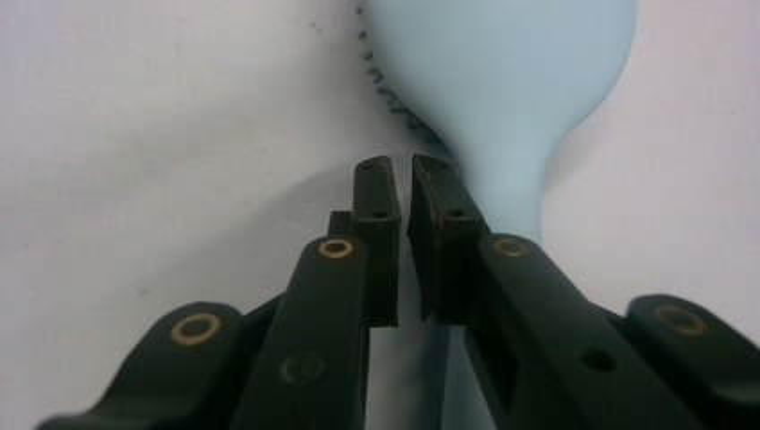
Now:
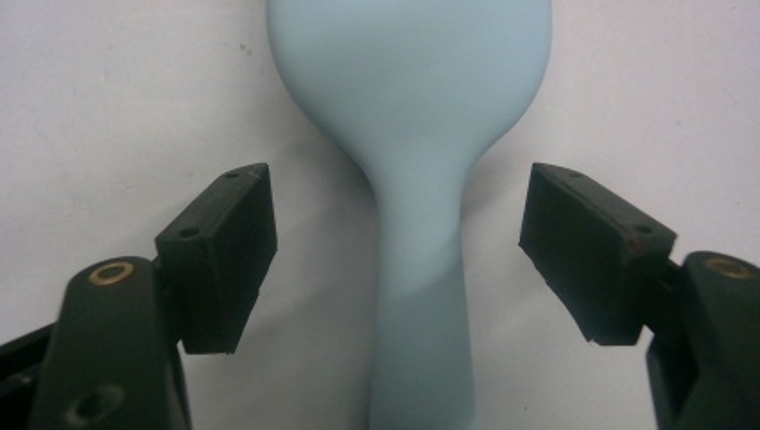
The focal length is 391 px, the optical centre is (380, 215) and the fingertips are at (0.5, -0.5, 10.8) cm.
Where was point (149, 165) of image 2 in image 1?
[223, 141]
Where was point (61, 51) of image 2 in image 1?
[134, 24]
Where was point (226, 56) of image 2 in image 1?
[296, 33]
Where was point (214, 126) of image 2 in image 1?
[285, 103]
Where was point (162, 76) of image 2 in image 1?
[233, 51]
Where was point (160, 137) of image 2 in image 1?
[232, 112]
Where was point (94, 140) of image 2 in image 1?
[167, 115]
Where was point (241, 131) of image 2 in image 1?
[311, 109]
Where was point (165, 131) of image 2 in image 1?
[237, 107]
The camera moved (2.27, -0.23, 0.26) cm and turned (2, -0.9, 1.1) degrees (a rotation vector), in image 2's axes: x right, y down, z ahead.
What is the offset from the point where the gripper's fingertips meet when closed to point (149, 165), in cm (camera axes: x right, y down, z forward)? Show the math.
Match in image 1: (223, 141)
Lens distortion: small
Corrected for the turn = (223, 141) rotated by (-2, 0.9, -1.1) degrees = (230, 158)
Shift in x = 230 − 149 = 81 px
Pixels from centre = 230 − 380 = -150 px
Depth = (focal length × move right − pixels from centre × move ahead) / shift = (391 × 2.27 − (-150) × 0.26) / 81 = (887.57 − (-39)) / 81 = 926.57 / 81 = 11.4 cm
Right of the camera = (x − centre x) × depth / focal length = (149 − 380) × 11.4 / 391 = -6.7 cm
Down from the camera = (y − centre y) × depth / focal length = (165 − 215) × 11.4 / 391 = -1.5 cm
Offset = (right, down, depth) − fingertips = (-6.7, -1.5, 11.4) − (0.5, -0.5, 10.8) = (-7.2, -1.0, 0.6) cm
Between the fingers? no
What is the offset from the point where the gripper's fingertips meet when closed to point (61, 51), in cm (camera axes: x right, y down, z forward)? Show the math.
Match in image 1: (134, 24)
Lens distortion: small
Corrected for the turn = (134, 24) rotated by (-2, 0.9, -1.1) degrees = (143, 47)
Shift in x = 143 − 61 = 82 px
Pixels from centre = 143 − 380 = -237 px
Depth = (focal length × move right − pixels from centre × move ahead) / shift = (391 × 2.27 − (-237) × 0.26) / 82 = (887.57 − (-61.62)) / 82 = 949.19 / 82 = 11.6 cm
Right of the camera = (x − centre x) × depth / focal length = (61 − 380) × 11.6 / 391 = -9.5 cm
Down from the camera = (y − centre y) × depth / focal length = (51 − 215) × 11.6 / 391 = -4.9 cm
Offset = (right, down, depth) − fingertips = (-9.5, -4.9, 11.6) − (0.5, -0.5, 10.8) = (-10.0, -4.4, 0.8) cm
Between the fingers? no
